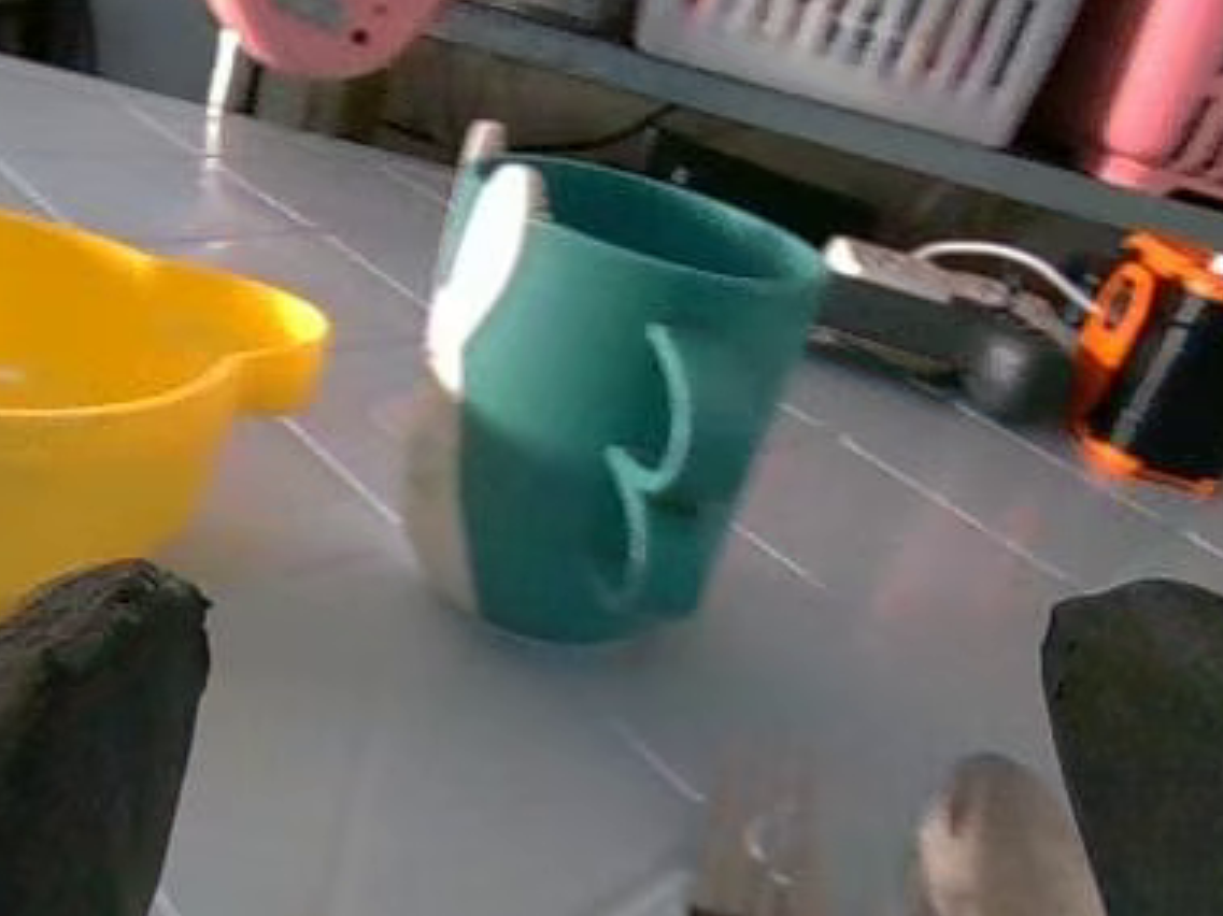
> What's the camera's distance to the cup @ column 614, row 324 (centimeters)?
24.7 cm
> How far off is the fork @ column 753, row 895 from whoever took this picture (centimeters)?
23.4 cm
> The cup @ column 614, row 324 — real length (centimeters)?
11.4 cm
> How long would a straight line from the fork @ column 753, row 895 to the cup @ column 614, row 324 be (centimeters)?
10.8 cm
